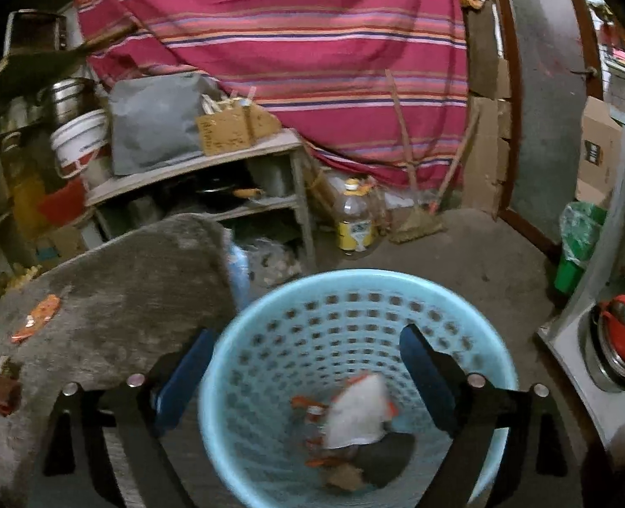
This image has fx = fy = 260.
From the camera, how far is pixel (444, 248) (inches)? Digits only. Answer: 44.4
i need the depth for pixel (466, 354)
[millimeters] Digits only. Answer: 210
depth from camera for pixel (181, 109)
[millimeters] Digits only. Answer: 658
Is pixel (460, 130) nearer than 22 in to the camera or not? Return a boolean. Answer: false
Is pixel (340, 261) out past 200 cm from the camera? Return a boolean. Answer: false
